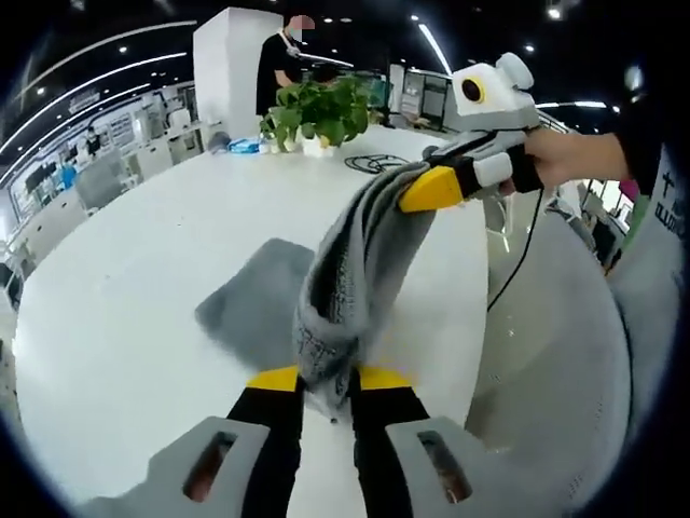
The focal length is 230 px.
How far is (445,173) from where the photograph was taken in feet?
0.455

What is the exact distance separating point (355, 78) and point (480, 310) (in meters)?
0.765

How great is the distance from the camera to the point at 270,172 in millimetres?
624

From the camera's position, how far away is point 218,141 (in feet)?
2.706

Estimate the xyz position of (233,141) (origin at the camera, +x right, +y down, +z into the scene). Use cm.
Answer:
(-47.8, -55.6, 86.8)

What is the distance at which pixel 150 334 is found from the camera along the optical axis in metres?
0.220

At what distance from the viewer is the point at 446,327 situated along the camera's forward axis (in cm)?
26.2

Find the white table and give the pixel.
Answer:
[129, 271]

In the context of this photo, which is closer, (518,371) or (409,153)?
(518,371)

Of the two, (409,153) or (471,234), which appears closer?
(471,234)

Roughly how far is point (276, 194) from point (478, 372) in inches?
20.36

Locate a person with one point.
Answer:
(281, 65)

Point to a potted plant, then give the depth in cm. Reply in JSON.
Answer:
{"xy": [323, 109], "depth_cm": 58.3}

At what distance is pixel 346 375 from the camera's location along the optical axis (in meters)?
0.100

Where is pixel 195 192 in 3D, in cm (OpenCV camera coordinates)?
(-39.6, -19.6, 53.0)

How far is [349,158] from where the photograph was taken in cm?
74.1

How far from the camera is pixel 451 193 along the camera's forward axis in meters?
0.146

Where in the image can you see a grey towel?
(356, 259)

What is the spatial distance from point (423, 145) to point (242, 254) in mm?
1186

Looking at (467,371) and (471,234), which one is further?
(471,234)

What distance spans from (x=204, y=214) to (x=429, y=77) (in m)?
6.859
